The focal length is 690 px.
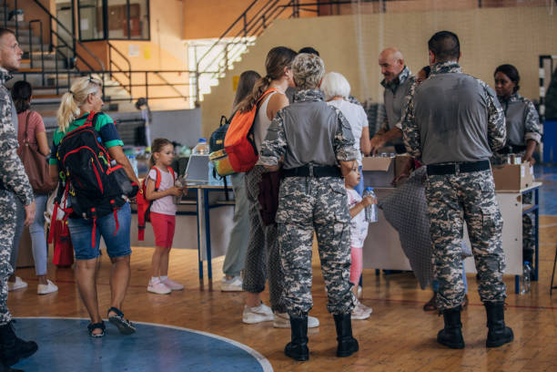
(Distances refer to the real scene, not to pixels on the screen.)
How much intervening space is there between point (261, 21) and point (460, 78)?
53.3 ft

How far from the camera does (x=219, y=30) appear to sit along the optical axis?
20.5 meters

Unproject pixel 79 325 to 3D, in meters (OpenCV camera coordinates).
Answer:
(-1.26, 0.88, 4.38)

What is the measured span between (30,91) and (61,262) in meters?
1.73

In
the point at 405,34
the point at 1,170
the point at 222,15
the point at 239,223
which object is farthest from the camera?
the point at 222,15

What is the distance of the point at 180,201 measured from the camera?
554 cm

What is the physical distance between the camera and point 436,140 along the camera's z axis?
3.62 meters

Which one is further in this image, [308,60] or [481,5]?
[481,5]

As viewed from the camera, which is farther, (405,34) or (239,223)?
(405,34)

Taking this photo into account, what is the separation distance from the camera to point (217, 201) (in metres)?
5.80

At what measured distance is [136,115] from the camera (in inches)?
607

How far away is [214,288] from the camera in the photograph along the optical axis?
538 centimetres

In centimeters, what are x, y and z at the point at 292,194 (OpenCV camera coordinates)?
(7, 4, 348)

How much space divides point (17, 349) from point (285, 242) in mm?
1496

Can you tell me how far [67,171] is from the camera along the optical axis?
3.89 metres

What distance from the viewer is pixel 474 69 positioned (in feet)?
45.9

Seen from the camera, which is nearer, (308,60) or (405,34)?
(308,60)

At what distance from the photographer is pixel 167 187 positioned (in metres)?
5.43

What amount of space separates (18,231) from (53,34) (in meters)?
14.5

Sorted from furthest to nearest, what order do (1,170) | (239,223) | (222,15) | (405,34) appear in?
(222,15) → (405,34) → (239,223) → (1,170)

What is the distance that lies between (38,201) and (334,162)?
9.57ft

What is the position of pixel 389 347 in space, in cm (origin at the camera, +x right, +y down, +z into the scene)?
(60, 87, 373)

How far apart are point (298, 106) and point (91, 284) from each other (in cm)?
161
